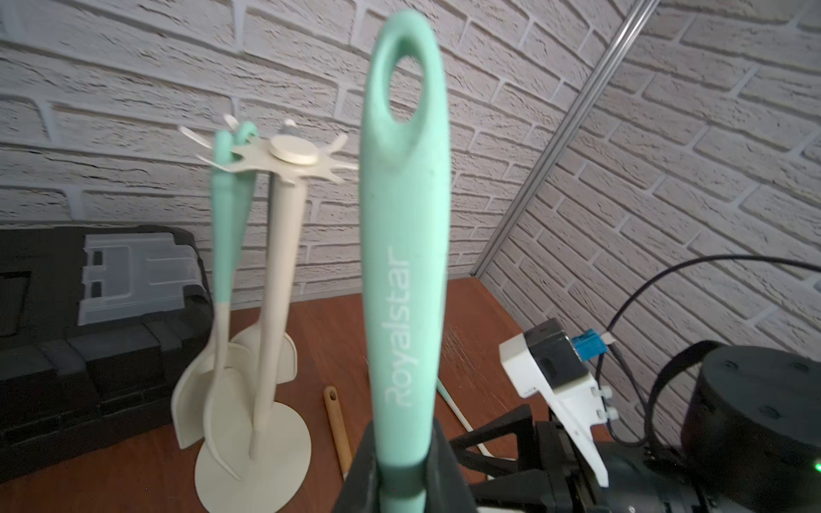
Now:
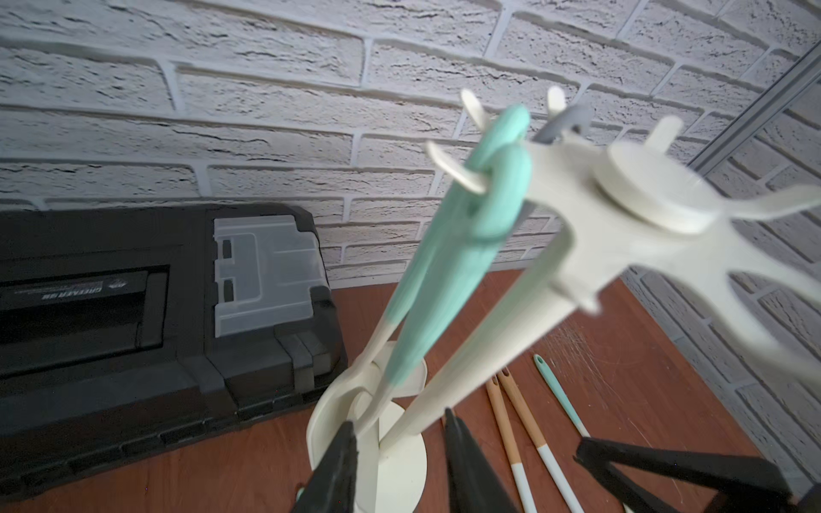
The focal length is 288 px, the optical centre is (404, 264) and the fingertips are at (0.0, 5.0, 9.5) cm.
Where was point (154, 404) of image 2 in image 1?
[2, 389]
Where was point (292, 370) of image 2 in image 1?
[160, 354]
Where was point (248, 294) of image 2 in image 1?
[117, 291]
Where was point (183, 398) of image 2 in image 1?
[37, 381]
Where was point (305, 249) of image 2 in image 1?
[181, 258]
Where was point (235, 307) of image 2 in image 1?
[102, 301]
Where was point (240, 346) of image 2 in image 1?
[104, 331]
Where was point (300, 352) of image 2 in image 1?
[168, 337]
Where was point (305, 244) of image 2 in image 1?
[181, 254]
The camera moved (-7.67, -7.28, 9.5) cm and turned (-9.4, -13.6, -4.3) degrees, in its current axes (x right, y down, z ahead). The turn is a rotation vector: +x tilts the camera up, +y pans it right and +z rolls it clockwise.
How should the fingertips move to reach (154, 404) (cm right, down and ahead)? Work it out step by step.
Same point in image 1: (2, 389)
Lens distortion: small
With the camera's turn undone = (2, 389) rotated by (9.4, 13.6, 4.3) degrees = (162, 295)
Disparity in y = 295 − 404 = -109 px
Pixels from centre = 295 − 264 = 31 px
Depth = (focal length × move down − pixels from centre × move ahead) / disparity = (288 × (-7.28) − 31 × 9.5) / (-109) = (-2096.64 − 294.5) / (-109) = -2391.14 / (-109) = 21.9 cm
Right of the camera ≈ -19.1 cm
Down from the camera ≈ 9.9 cm
From the fingertips = (right, down, depth) − fingertips = (-19.1, 9.9, 21.9) − (0.0, 5.0, 9.5) = (-19.1, 4.9, 12.4) cm
Would the fingertips close on that exact spot? no
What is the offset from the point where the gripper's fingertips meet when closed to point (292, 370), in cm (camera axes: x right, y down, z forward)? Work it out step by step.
Same point in image 1: (160, 354)
Lens distortion: small
With the camera's turn undone = (160, 354) rotated by (9.4, 13.6, 4.3) degrees = (261, 282)
Disparity in y = 282 − 370 = -88 px
Pixels from centre = 282 − 264 = 18 px
Depth = (focal length × move down − pixels from centre × move ahead) / disparity = (288 × (-7.28) − 18 × 9.5) / (-88) = (-2096.64 − 171) / (-88) = -2267.64 / (-88) = 25.8 cm
Right of the camera ≈ -10.0 cm
Down from the camera ≈ 8.8 cm
From the fingertips = (right, down, depth) − fingertips = (-10.0, 8.8, 25.8) − (0.0, 5.0, 9.5) = (-10.0, 3.8, 16.3) cm
Would the fingertips close on that exact spot? no
